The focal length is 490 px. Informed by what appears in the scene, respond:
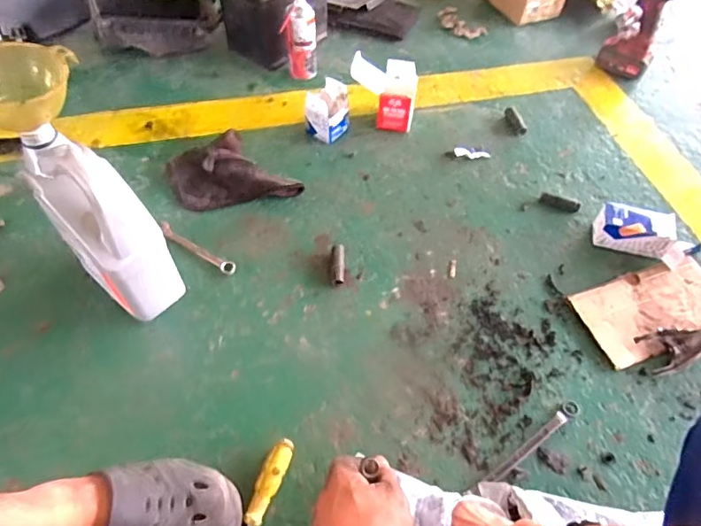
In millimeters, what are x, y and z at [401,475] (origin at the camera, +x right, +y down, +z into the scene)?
(69, 287, 664)

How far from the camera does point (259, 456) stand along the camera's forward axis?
72.0 cm

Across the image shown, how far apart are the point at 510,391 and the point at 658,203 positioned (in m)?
0.546

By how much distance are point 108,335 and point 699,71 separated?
1.464m

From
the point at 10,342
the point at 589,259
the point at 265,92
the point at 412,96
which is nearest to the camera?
the point at 10,342

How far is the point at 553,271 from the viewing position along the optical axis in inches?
35.61

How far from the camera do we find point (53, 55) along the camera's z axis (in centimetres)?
62.8

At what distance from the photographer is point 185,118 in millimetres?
1130

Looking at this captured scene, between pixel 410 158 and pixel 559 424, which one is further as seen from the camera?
pixel 410 158

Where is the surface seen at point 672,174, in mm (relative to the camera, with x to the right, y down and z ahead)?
(705, -195, 1079)

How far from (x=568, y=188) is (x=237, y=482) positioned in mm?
845

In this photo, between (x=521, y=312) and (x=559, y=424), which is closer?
(x=559, y=424)

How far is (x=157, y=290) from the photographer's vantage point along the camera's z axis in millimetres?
791

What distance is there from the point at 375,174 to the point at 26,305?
2.273ft

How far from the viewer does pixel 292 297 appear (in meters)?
0.862

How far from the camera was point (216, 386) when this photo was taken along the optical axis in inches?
30.57

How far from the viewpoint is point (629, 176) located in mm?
1043

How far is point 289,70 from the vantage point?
123.8 cm

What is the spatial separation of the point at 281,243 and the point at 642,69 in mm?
956

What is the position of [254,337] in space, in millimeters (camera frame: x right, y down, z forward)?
(-161, 126, 827)

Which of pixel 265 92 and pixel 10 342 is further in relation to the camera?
pixel 265 92

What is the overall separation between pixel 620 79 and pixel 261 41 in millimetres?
878

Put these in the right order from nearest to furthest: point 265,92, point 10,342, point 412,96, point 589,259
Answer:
point 10,342
point 589,259
point 412,96
point 265,92
